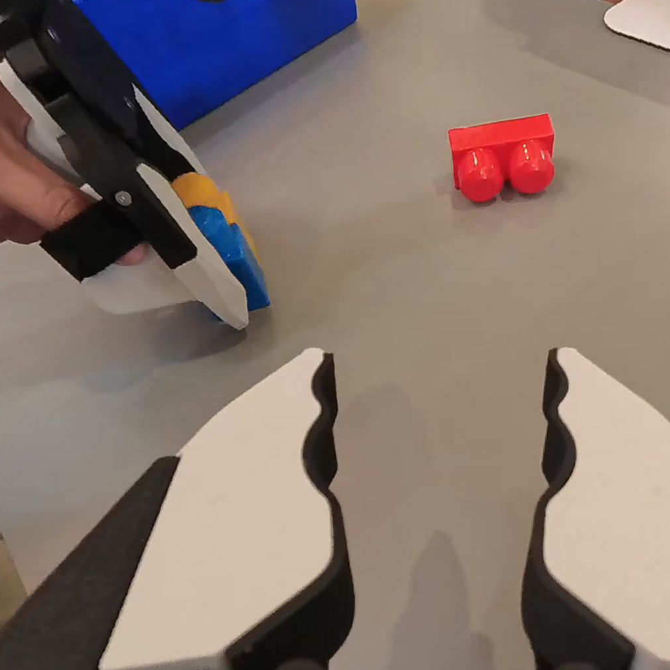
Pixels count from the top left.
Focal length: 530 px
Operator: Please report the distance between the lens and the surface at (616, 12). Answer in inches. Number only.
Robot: 17.5
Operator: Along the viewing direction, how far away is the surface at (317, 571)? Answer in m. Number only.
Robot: 0.070
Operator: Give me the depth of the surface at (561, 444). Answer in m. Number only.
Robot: 0.089
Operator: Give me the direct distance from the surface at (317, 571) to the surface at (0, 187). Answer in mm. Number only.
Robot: 229
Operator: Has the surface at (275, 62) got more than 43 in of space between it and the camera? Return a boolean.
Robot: False
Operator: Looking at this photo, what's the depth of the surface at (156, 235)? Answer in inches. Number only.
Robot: 10.0
